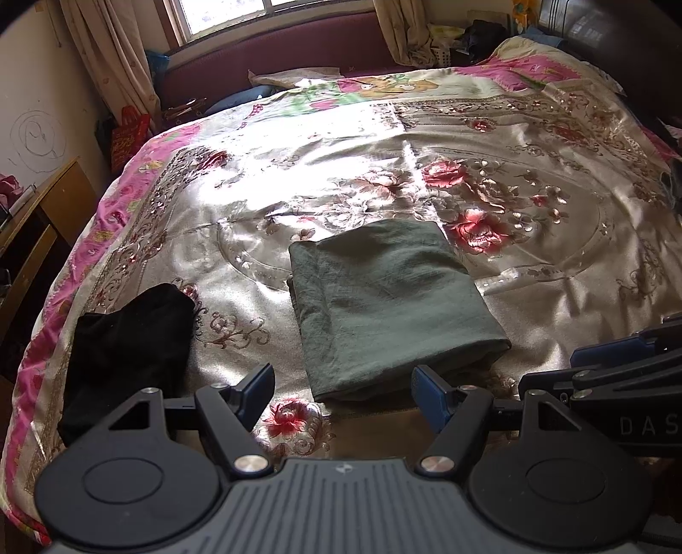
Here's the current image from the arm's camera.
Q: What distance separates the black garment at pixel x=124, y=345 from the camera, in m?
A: Estimated at 0.348 m.
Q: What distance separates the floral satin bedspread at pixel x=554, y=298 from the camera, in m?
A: Estimated at 0.335 m.
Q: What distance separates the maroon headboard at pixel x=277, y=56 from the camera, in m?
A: Estimated at 1.681 m.
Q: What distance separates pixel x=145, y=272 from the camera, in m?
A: Estimated at 0.510 m.
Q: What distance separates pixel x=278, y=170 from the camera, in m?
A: Estimated at 0.635 m.
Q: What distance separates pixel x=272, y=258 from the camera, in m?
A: Estimated at 0.464 m.
